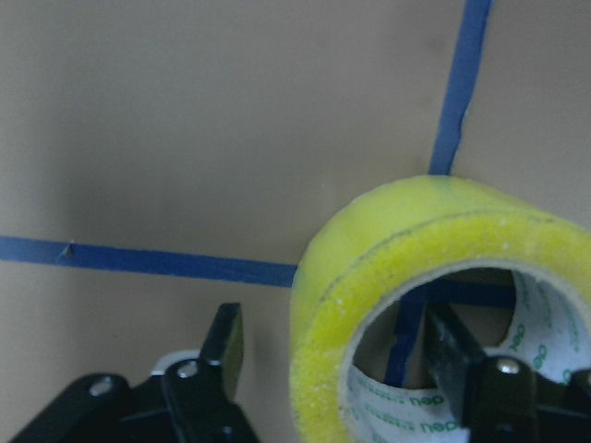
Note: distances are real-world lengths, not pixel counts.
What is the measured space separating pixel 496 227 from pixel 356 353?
0.091 m

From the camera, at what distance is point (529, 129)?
15.9 cm

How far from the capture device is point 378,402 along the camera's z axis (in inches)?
6.77

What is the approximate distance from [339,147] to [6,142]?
121mm

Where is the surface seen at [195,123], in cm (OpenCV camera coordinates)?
(-3.9, -3.5, 15.6)

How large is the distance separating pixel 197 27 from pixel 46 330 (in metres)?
0.135

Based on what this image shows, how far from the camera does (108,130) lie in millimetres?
156

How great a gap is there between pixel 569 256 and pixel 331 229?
0.242 ft

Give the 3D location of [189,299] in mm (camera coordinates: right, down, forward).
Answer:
(-46, 32, 175)

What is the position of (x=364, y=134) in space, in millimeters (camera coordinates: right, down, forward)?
(22, -31, 158)

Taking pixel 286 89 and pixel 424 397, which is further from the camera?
pixel 424 397

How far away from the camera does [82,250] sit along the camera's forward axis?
16.8cm

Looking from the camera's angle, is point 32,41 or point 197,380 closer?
point 197,380

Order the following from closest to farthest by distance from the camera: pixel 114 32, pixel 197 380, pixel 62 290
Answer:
pixel 197 380, pixel 114 32, pixel 62 290

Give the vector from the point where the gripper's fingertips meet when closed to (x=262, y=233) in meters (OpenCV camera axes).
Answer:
(-0.027, -0.033, 0.009)

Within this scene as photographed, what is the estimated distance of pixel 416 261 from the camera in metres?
0.120

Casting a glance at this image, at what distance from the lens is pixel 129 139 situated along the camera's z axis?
157 mm

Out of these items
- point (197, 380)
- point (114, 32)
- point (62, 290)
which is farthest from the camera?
point (62, 290)

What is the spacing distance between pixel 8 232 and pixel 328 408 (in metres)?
0.136

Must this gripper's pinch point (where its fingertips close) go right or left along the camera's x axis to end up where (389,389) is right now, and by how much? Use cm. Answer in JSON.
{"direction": "right", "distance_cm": 2.6}

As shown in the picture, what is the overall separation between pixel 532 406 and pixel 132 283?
143mm

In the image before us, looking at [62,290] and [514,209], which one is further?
[62,290]

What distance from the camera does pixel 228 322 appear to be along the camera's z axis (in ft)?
0.453

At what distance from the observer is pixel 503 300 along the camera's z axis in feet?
0.577

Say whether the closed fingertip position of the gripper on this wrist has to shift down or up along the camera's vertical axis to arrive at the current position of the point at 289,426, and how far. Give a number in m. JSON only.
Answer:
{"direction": "down", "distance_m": 0.054}

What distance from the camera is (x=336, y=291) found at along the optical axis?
0.399ft

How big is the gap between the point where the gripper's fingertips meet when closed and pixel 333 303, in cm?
4.0
